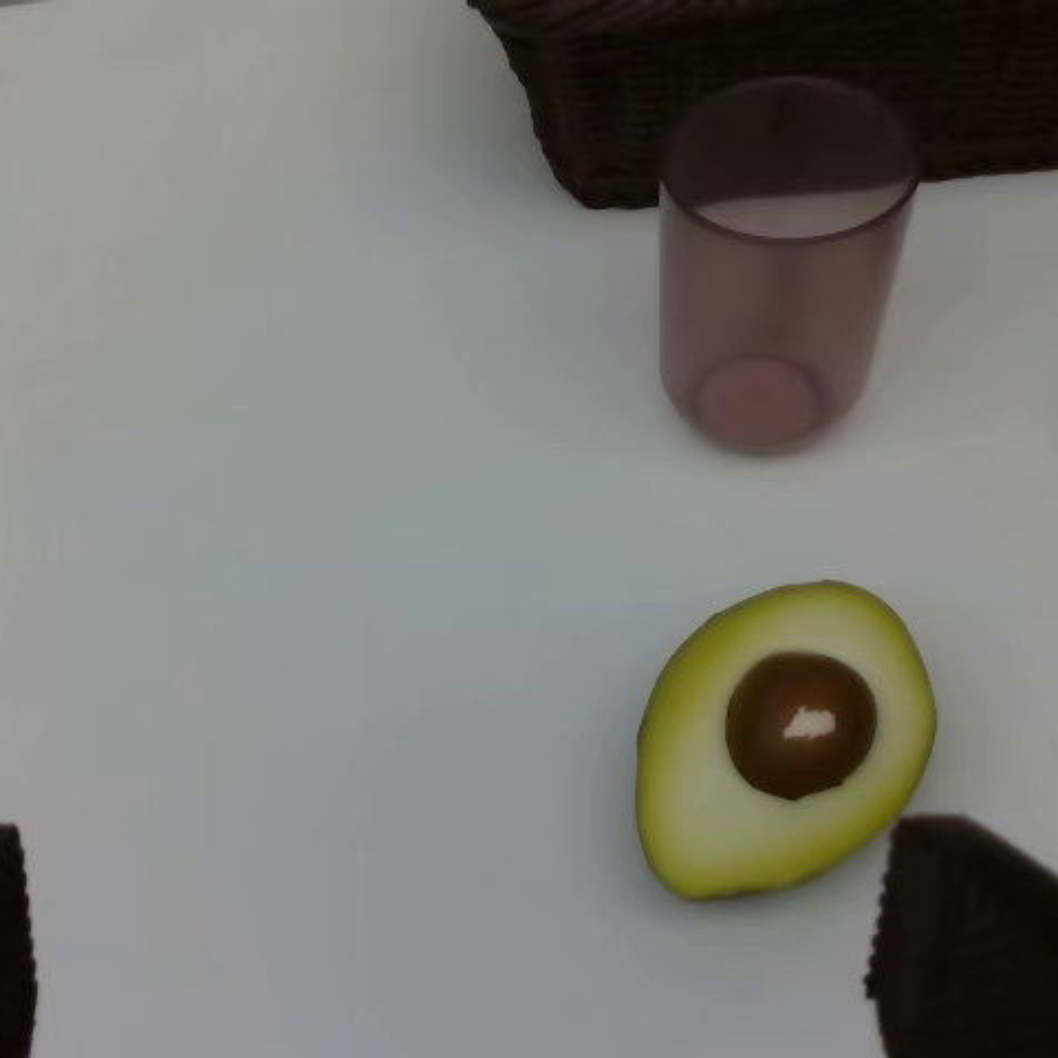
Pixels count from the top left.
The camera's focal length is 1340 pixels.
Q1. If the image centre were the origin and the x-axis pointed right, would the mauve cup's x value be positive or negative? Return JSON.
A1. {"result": "positive"}

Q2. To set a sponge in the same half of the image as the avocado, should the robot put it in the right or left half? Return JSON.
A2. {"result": "right"}

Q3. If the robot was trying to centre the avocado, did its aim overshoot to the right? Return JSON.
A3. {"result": "no"}

